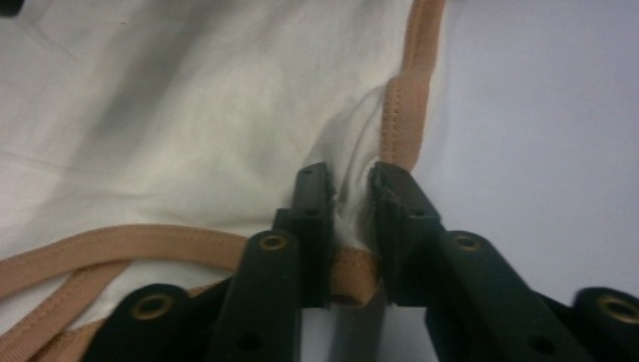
how far away is the cream cloth at (172, 119) from the camera in this shot
Give it in mm. -> The camera is 113 millimetres from the cream cloth at (172, 119).
How far off is the spot at (121, 44) from whoever took this picture? Give it in mm. -> Its depth is about 149 millimetres.
Would you say the spot at (303, 171) lies more than 200 millimetres from where the camera is? Yes or no? -> no
